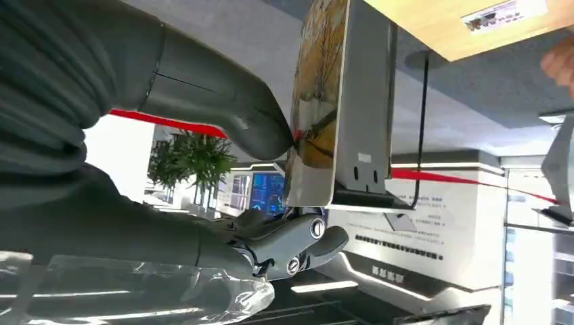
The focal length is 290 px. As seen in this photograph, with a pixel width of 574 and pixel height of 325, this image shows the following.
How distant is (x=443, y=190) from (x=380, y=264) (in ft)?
5.595

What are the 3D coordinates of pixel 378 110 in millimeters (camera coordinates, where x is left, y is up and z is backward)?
(-359, 214, -1156)

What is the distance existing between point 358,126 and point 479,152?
4122mm

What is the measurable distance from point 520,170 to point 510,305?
1.919 meters

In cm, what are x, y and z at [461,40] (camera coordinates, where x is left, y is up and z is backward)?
(-27.3, 19.4, -45.5)

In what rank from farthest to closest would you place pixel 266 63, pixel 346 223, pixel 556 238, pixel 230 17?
pixel 346 223
pixel 556 238
pixel 266 63
pixel 230 17

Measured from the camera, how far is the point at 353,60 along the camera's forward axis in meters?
1.075

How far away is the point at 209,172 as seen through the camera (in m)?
2.825

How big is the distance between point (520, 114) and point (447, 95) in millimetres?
895

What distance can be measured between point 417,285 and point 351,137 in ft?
14.290

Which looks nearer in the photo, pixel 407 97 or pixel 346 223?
pixel 407 97

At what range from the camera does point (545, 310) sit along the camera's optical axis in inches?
147.53

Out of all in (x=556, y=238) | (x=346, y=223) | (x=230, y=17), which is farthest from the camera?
(x=346, y=223)

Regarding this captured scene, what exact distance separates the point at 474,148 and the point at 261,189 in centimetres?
463.1

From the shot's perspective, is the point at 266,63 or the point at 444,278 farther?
the point at 444,278

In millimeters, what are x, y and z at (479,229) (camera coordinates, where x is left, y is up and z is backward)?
(-2689, -922, -4075)

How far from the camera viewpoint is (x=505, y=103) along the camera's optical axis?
2.535m

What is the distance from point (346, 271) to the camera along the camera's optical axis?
5.735 metres

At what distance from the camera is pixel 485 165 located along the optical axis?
4286mm

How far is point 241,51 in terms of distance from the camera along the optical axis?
7.125 feet

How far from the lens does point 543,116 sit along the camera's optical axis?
8.834 feet

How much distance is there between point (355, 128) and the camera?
1.060 meters

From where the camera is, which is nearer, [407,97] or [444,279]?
[407,97]
